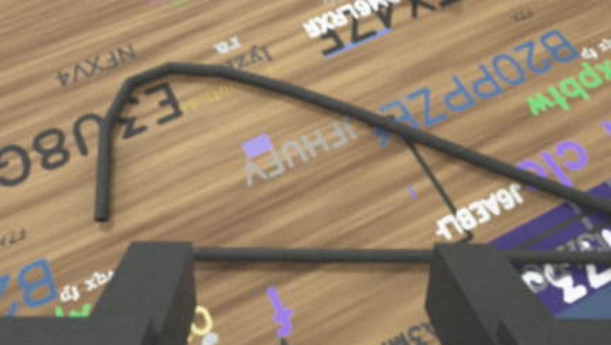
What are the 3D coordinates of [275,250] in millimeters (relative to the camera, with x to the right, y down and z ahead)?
(-9, 23, 135)

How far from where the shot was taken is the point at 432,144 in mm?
153

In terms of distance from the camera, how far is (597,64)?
17.2 centimetres

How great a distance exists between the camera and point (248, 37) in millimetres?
171

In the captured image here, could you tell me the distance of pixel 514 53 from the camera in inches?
6.80

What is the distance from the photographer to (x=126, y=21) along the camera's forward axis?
0.17m

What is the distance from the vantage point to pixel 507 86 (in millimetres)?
167

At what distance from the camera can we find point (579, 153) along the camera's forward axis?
0.16m

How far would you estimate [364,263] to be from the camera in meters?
0.14

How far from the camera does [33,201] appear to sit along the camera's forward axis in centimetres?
14.3
